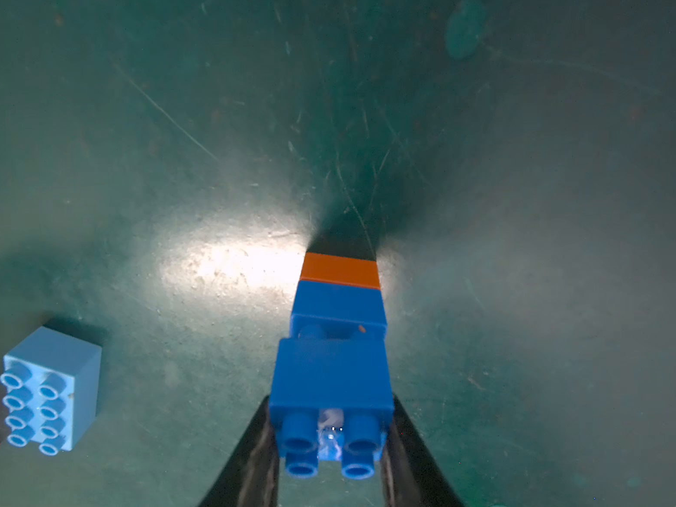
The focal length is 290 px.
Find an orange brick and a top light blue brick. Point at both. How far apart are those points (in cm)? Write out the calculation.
Orange brick: pixel (325, 268), depth ≈ 11.5 cm
Top light blue brick: pixel (49, 378), depth ≈ 14.4 cm
Gap in the image plane ≈ 14.7 cm
Depth gap = 14.4 - 11.5 = 2.9 cm
Total distance = √(gap in the image plane² + depth gap²) = √(14.7² + 2.9²) = 15.0 cm
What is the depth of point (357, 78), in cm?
10.0
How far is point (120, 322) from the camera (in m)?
0.155
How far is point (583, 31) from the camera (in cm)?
9.1
